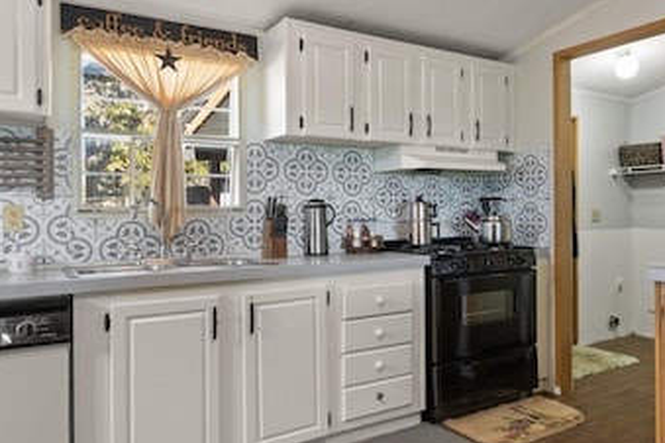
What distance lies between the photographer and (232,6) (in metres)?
3.07

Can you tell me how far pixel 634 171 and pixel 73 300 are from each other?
453 cm

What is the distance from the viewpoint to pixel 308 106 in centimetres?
309

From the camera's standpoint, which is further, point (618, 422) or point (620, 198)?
point (620, 198)

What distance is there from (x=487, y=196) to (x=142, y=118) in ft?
7.92

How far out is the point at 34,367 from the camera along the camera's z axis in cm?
215

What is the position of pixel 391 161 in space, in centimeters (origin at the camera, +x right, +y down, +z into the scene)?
(40, -38, 348)

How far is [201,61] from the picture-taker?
3.08 metres

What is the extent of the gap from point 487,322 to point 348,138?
139 centimetres

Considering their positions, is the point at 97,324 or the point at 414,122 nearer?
the point at 97,324

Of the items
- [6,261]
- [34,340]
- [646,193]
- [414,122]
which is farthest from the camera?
[646,193]

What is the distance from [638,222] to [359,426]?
365cm

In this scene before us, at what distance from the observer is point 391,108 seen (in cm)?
335

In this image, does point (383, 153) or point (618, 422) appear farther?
point (383, 153)

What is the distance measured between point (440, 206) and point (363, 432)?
68.5 inches

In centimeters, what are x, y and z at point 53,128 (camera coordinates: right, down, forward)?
(-131, -45, 283)

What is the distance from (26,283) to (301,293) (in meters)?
1.10

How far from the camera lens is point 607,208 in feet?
15.8

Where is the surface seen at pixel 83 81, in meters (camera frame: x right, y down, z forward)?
(-1.23, -0.70, 2.94)

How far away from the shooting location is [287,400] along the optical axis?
263 centimetres

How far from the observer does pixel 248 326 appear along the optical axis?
2.54 m

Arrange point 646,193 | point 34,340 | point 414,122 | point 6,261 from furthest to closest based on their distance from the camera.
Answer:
point 646,193
point 414,122
point 6,261
point 34,340

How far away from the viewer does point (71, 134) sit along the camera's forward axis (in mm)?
2871
